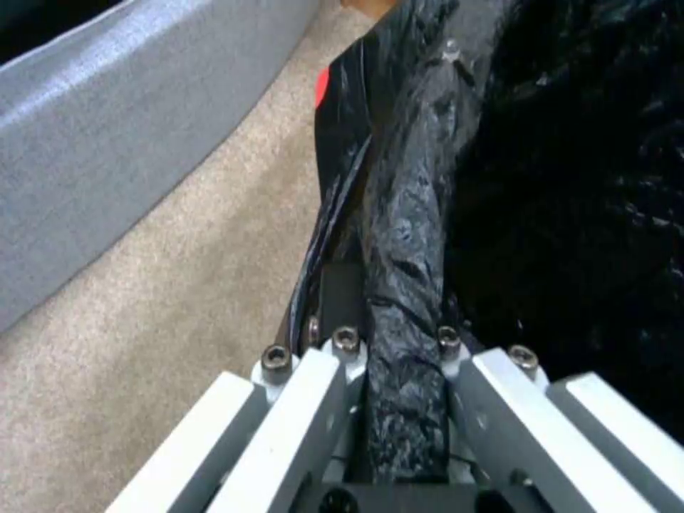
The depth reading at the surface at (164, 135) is 43 cm.
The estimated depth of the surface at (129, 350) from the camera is 40 cm.
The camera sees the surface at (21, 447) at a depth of 35 cm.
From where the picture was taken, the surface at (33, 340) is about 39 cm away.
